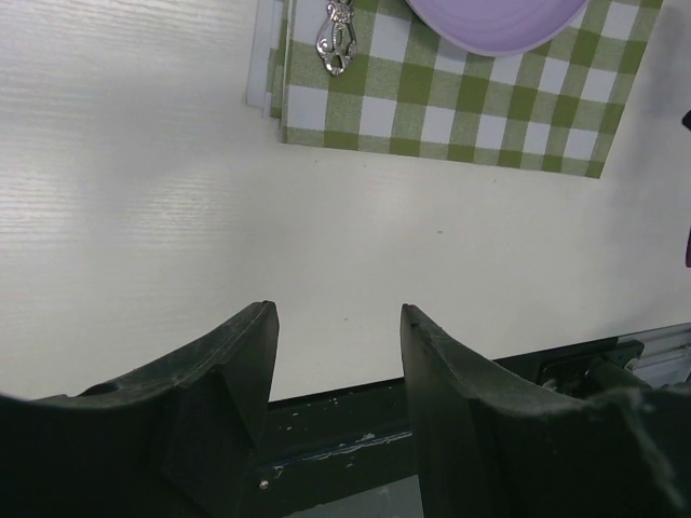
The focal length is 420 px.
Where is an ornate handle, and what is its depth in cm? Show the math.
Position in the image: (337, 49)
Edges: (317, 38), (355, 38)
Size in pixels = 355 - 317 = 38 px
Actual size ≈ 2.4 cm
Distance from the camera = focal length × actual size / size in pixels = 420 × 2.4 / 38 = 26.5 cm
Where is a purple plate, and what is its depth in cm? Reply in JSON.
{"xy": [488, 27], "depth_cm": 28.1}
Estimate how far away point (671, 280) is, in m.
0.54
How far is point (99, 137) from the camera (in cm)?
22.1
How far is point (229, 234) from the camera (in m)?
0.27
